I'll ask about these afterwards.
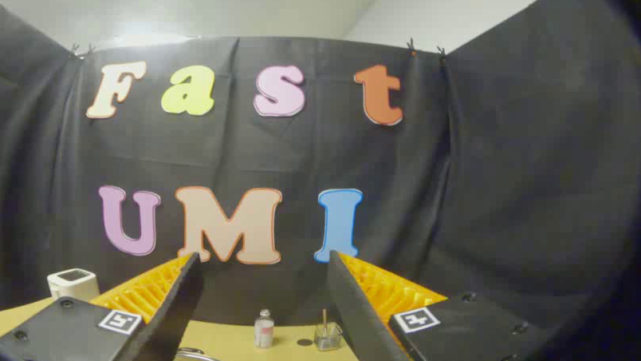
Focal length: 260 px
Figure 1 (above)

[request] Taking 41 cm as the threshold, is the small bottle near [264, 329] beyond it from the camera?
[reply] yes
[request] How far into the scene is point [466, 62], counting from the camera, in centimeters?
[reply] 96.8 cm
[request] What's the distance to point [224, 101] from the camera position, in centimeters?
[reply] 87.0 cm
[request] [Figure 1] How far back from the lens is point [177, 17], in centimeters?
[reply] 169.2 cm
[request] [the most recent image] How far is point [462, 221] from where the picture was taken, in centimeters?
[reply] 88.4 cm
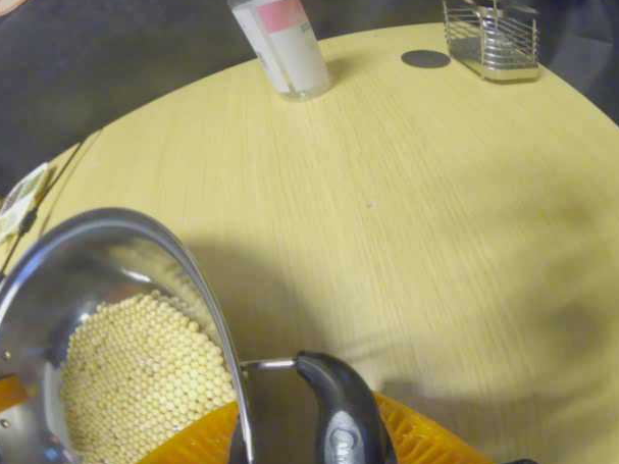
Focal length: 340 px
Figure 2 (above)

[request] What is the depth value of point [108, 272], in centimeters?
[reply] 21.7 cm
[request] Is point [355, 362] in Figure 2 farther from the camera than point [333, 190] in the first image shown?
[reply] no
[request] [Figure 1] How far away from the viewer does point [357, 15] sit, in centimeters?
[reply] 217.5 cm
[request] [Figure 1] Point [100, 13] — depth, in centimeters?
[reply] 116.7 cm
